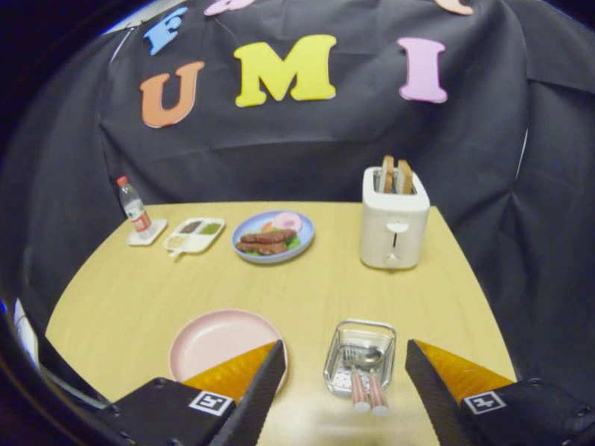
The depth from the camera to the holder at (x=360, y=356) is 272 millimetres.
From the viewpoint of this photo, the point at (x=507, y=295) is 652 millimetres away.
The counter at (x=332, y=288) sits 448 millimetres from the camera.
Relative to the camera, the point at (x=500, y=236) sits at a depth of 726 millimetres.
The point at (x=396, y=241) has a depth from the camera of 424 millimetres.
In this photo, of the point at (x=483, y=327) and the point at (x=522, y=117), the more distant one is the point at (x=522, y=117).
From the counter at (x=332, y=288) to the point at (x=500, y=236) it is 804 millimetres.
